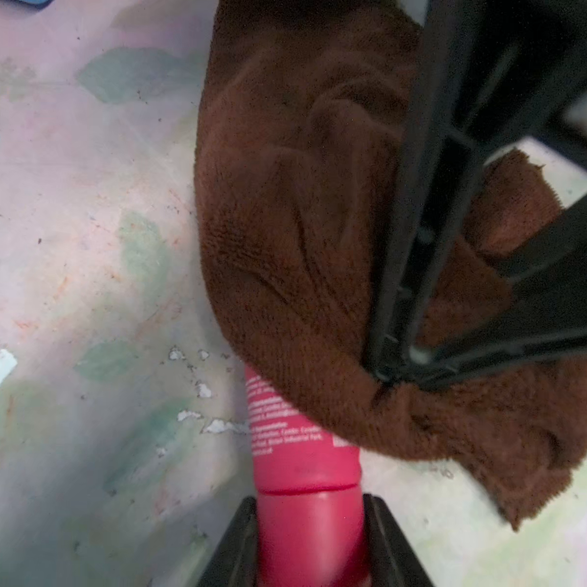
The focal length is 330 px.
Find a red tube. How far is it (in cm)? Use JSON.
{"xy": [307, 467], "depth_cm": 7.8}
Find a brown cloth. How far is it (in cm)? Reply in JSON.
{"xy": [310, 66], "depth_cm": 13.1}
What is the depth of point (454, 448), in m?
0.098
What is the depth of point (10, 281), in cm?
12.0
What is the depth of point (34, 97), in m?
0.140
